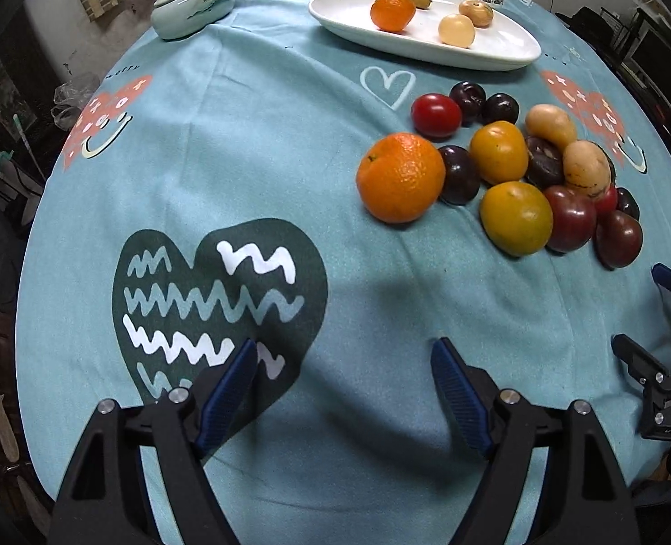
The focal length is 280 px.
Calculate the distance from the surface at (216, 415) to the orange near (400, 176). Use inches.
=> 4.4 inches
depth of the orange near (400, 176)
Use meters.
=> 0.109 meters
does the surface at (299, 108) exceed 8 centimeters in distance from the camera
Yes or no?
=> yes
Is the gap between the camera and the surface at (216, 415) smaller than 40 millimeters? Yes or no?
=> no
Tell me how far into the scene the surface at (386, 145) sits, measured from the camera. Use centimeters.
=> 11.5 centimeters
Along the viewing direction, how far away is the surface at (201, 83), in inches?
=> 7.4 inches
